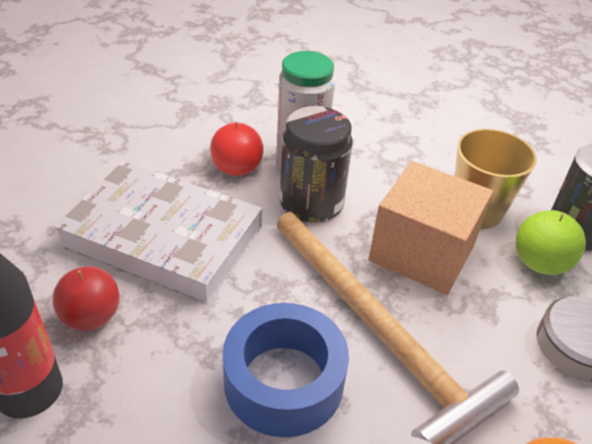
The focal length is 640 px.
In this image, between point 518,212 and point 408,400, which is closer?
point 408,400

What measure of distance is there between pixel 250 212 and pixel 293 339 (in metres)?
0.171

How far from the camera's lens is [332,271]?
679mm

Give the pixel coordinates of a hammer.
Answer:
[405, 348]

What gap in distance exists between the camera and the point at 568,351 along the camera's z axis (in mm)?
608

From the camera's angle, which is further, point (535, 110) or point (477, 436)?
point (535, 110)

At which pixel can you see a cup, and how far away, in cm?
[495,160], 78.1 cm

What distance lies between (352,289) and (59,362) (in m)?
0.296

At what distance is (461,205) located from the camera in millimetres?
671

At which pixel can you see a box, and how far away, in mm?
[428, 226], 647 mm

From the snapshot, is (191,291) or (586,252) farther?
(586,252)

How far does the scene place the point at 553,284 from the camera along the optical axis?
0.713 m

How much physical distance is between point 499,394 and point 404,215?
19.4cm

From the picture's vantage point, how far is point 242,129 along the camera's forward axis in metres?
0.788

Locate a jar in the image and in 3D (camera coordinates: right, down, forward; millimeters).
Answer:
(315, 163), at (22, -64, 695)

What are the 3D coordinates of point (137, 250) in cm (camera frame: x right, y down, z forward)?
(-16.7, 3.0, 67.5)

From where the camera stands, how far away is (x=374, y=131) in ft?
2.973

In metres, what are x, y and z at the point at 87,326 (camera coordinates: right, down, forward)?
(-0.199, 0.100, 0.611)

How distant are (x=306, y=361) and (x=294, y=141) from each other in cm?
23.4

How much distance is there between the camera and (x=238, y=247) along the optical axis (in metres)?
0.705

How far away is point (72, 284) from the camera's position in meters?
0.604
